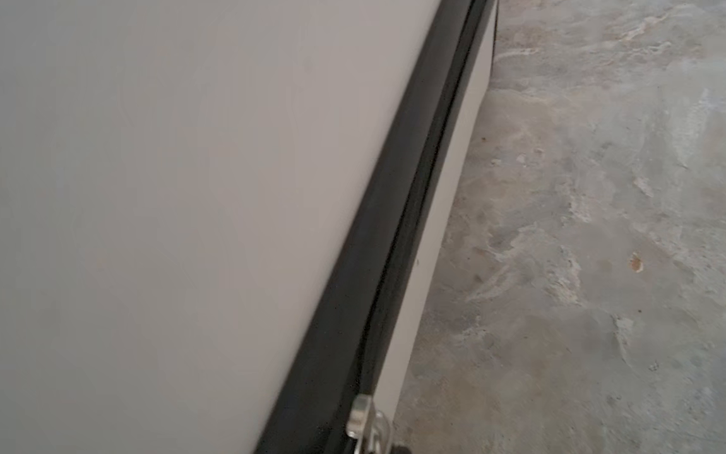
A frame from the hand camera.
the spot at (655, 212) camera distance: 24.3 centimeters.
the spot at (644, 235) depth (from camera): 23.8 centimeters.
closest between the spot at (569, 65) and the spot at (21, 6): The spot at (21, 6).
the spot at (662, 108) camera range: 27.5 centimeters.
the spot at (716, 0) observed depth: 30.9 centimeters.
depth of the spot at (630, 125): 27.5 centimeters.
